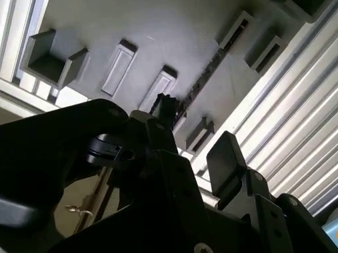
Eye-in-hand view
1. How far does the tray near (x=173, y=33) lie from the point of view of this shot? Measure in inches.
About 9.9 in.
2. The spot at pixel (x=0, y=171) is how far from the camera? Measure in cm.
About 6.5 cm.
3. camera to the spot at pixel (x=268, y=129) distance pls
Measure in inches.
About 11.8 in.
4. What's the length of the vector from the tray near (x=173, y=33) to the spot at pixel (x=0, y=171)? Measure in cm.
About 21.7 cm.
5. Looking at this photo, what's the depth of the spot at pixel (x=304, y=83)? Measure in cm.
About 27.1 cm.
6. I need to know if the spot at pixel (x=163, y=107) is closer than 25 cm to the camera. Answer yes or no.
Yes.
